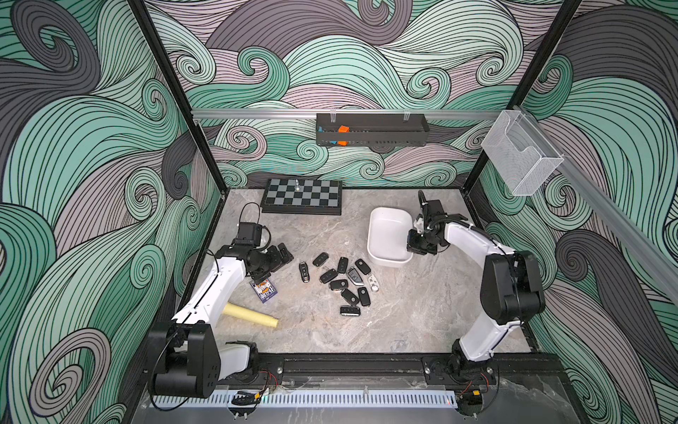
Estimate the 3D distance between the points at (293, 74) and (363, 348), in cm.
92.7
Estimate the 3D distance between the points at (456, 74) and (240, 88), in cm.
75.5
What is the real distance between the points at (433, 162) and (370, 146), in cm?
30.3
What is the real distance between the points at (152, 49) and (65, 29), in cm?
27.8
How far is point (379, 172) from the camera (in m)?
1.22
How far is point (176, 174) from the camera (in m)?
0.92
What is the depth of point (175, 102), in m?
0.92
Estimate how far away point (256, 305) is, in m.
0.88
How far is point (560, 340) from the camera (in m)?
0.77
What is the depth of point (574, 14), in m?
0.72
